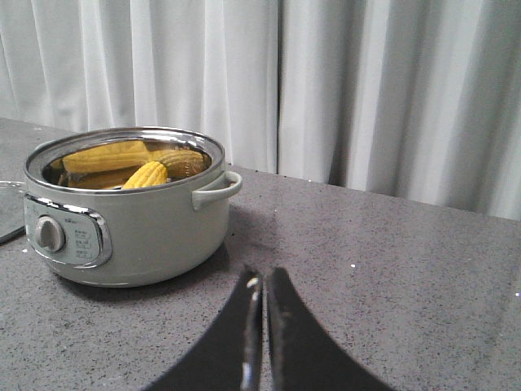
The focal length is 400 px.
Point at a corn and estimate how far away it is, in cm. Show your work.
Location: (124, 154)
Endpoints: (64, 164), (147, 150)
Span in pixels = √((147 − 64)² + (164 − 150)²) = 84 px
Real span ≈ 12.1 cm
Depth = focal length × real span / span in pixels = 400 × 12.1 / 84 = 57.6 cm
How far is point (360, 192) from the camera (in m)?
0.742
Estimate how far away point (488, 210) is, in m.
0.697
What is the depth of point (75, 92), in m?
1.038
